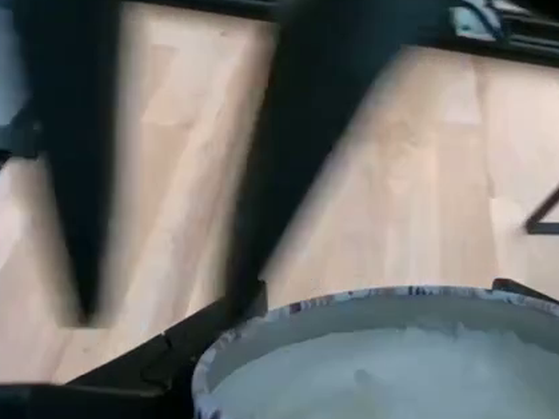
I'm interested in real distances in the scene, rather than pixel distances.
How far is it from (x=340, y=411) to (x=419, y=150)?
1.216 ft

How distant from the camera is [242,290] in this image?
0.067 meters

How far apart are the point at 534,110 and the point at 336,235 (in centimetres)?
27.5

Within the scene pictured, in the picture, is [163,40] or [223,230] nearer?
[223,230]

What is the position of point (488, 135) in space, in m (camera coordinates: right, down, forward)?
(0.213, -0.076, 0.416)

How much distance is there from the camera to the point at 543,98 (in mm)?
447

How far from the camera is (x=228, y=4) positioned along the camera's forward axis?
0.512 m

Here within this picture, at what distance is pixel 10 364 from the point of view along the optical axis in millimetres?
301

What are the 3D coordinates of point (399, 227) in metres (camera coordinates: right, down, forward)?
(0.102, 0.015, 0.356)

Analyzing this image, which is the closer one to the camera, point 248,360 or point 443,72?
point 248,360

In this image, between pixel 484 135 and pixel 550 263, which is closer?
pixel 550 263

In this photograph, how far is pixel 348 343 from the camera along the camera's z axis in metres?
0.084

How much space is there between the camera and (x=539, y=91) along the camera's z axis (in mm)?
454

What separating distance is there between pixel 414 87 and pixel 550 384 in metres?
0.432

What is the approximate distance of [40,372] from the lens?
0.975 feet

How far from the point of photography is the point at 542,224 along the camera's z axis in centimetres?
35.4

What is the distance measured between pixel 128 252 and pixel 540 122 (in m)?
0.418
